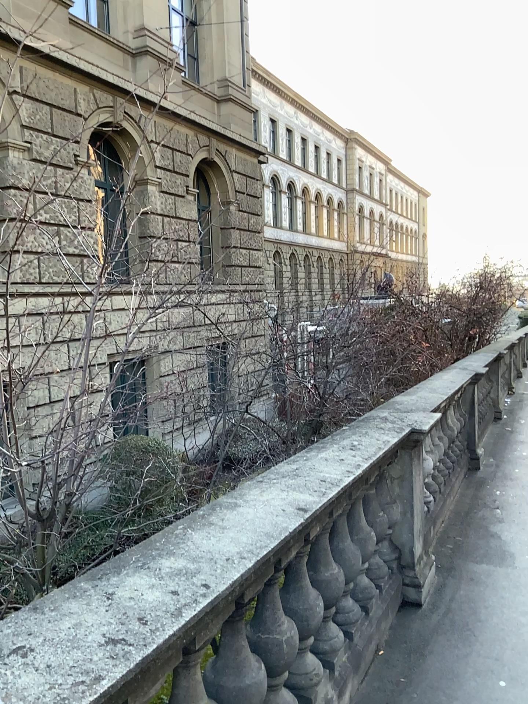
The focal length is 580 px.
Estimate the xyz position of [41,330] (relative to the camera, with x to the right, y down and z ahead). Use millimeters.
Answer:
(-641, -41, 1685)

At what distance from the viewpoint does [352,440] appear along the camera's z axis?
2.74 meters

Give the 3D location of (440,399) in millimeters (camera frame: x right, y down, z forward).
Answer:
(1173, 361, 3857)

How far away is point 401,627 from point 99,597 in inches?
92.2

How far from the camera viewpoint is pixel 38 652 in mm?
1060

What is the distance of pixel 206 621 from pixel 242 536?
316 millimetres

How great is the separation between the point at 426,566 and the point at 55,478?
2724 mm

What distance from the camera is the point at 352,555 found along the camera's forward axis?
2.78 meters

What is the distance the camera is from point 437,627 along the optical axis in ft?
10.1

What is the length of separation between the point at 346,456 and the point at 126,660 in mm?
1571

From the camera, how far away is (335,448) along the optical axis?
2.62m

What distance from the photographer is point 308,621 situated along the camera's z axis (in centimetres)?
219

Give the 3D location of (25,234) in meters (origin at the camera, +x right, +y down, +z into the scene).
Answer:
(-0.71, -0.33, 1.73)

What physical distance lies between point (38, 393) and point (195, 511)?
0.65 m

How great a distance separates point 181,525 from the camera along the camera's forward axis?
169 centimetres

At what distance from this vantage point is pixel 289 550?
6.20 ft

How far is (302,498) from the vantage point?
1953mm

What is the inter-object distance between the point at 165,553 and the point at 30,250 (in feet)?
2.88
